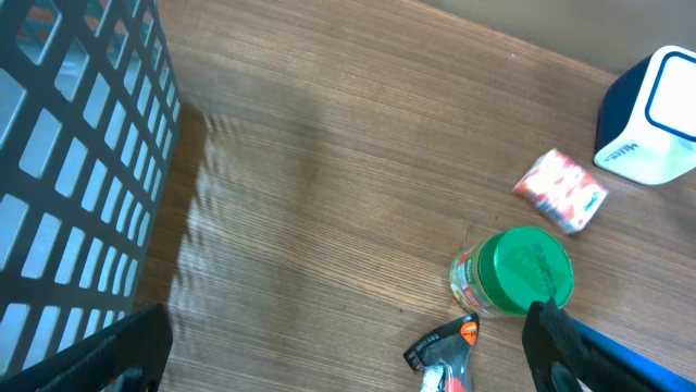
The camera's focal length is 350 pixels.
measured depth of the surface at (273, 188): 35 centimeters
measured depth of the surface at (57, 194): 15 centimeters
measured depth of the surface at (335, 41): 42 centimeters
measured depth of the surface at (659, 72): 37 centimeters
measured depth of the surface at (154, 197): 29 centimeters
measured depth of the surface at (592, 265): 37 centimeters
